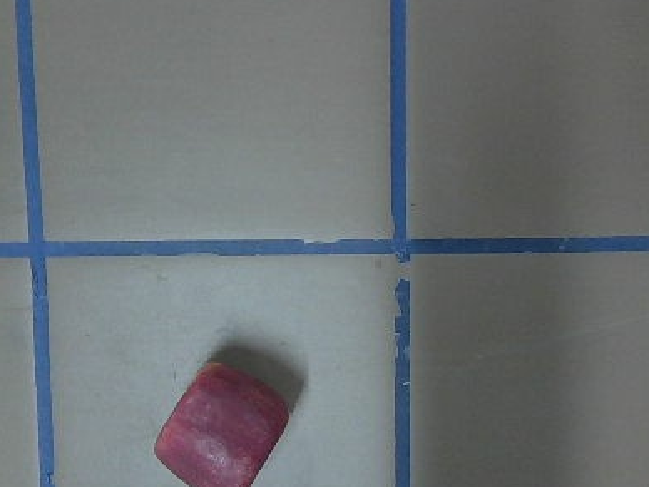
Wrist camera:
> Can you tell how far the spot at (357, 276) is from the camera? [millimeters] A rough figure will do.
Around 508 mm.
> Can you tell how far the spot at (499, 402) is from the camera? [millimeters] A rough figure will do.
Around 511 mm.
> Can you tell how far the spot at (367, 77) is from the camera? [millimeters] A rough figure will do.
Around 493 mm.
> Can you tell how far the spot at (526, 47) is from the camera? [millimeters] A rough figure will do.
Around 485 mm.
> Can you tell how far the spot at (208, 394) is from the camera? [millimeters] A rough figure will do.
Around 462 mm.
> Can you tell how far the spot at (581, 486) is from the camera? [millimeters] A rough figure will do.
Around 514 mm.
